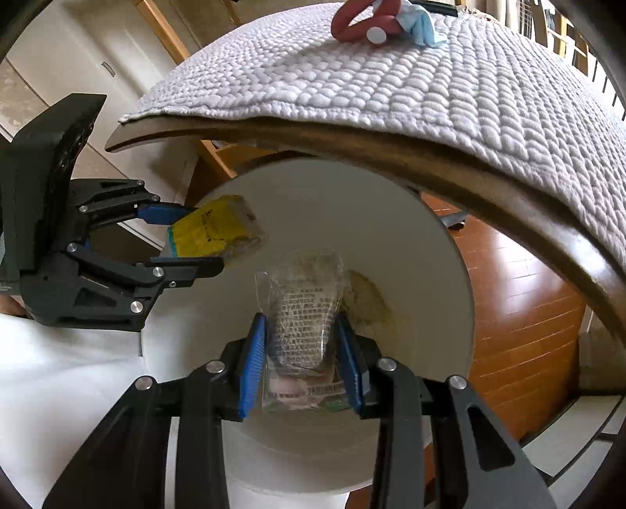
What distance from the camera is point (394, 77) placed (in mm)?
70

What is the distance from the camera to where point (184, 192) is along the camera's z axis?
1.453m

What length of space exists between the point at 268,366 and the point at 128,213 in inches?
4.95

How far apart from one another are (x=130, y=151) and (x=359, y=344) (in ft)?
4.847

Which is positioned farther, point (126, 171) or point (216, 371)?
point (126, 171)

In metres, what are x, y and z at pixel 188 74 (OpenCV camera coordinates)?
(-0.108, -0.178, 0.155)

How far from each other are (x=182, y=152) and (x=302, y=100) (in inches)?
66.05

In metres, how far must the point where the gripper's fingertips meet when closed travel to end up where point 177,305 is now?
0.106

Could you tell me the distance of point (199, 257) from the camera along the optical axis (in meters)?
0.128

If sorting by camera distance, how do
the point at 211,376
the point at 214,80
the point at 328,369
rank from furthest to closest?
the point at 214,80, the point at 328,369, the point at 211,376

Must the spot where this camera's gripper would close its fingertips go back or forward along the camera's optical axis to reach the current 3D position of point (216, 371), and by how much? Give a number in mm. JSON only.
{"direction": "back", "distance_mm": 61}

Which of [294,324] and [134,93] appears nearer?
[294,324]

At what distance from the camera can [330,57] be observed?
0.089 metres

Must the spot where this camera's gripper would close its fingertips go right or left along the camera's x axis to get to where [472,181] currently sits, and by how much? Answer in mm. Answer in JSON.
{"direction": "right", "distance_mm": 53}

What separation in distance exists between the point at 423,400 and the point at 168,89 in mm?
281

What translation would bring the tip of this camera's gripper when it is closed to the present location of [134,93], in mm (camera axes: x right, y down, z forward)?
(-1014, -1054, 764)

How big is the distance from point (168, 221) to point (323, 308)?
11.4 centimetres

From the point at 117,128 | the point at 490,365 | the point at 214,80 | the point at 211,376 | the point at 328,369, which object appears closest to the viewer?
the point at 211,376

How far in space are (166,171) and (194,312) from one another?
1.472 meters

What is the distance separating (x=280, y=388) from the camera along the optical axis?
0.313 feet

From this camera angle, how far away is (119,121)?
0.619ft

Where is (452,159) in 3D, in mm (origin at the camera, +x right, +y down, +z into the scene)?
(48, -34, 62)

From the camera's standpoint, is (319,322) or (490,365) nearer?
(319,322)

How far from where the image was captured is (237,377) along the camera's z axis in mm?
68

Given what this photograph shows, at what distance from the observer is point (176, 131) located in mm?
113

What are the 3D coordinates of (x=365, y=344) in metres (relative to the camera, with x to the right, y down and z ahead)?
(0.023, 0.030, 0.085)

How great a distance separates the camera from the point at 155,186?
3.912 ft
